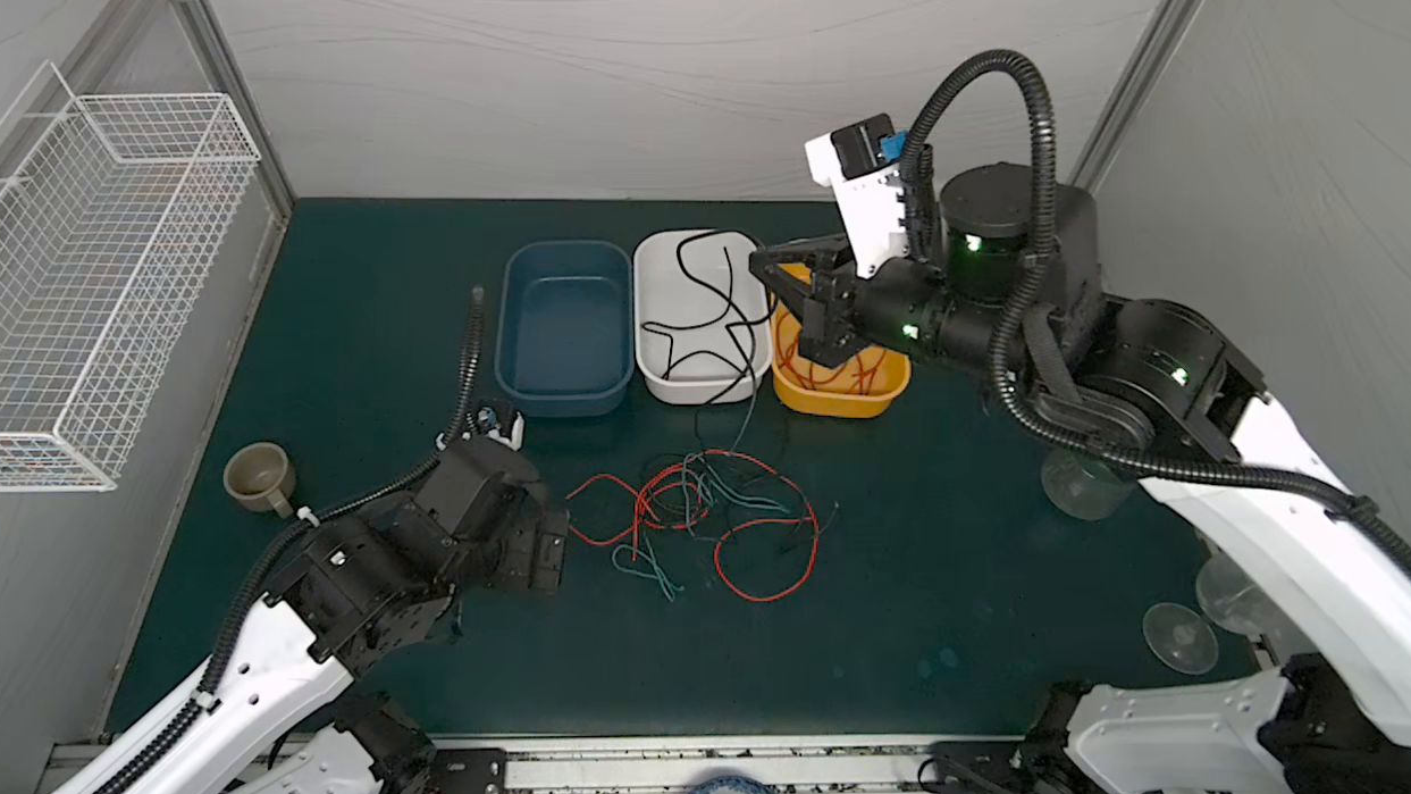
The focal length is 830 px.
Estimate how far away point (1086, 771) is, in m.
0.634
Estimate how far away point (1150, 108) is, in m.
1.112
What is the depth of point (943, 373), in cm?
47.3
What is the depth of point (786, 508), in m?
0.924
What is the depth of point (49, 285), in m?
0.722
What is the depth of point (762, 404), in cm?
100.8
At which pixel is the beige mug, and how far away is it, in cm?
(258, 476), 93.0 cm
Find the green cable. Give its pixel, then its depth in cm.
(693, 596), 86.8 cm
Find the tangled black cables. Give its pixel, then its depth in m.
(632, 608), 0.862 m
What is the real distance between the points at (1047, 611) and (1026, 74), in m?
0.700
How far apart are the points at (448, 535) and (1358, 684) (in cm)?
50.0
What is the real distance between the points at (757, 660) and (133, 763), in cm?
56.9
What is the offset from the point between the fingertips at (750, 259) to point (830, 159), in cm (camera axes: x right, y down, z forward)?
3.7, -5.9, -9.1
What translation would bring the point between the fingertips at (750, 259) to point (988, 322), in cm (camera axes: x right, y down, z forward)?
10.2, 3.6, -16.7
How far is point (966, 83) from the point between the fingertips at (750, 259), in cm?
21.7
